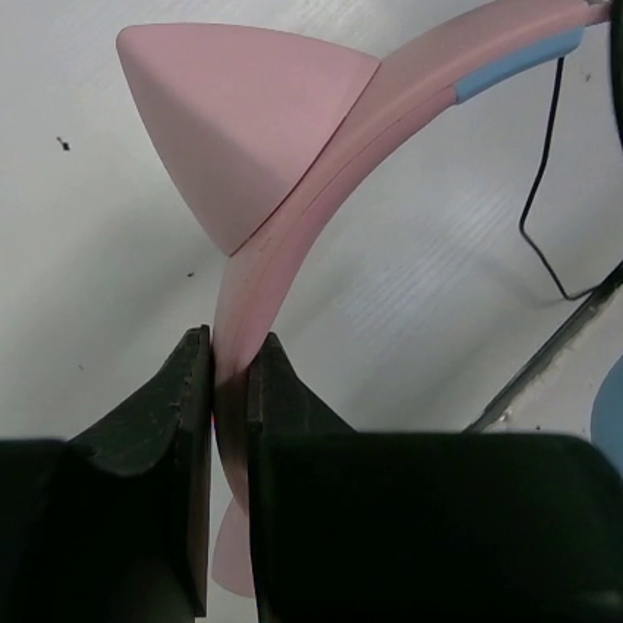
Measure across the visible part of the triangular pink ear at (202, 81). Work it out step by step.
Actual size ~ 4.4 cm
Endpoints: (130, 27), (310, 163)
Apparent size = sqrt((310 - 130)**2 + (163 - 27)**2) = 226 px
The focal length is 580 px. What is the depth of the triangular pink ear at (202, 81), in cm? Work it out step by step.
Distance = focal length * actual size / apparent size = 580 * 4.4 / 226 = 11.3 cm
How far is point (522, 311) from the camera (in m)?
0.385
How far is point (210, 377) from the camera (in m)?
0.129
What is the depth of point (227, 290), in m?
0.117
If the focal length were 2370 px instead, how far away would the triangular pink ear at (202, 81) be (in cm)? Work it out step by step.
Distance = focal length * actual size / apparent size = 2370 * 4.4 / 226 = 46.1 cm
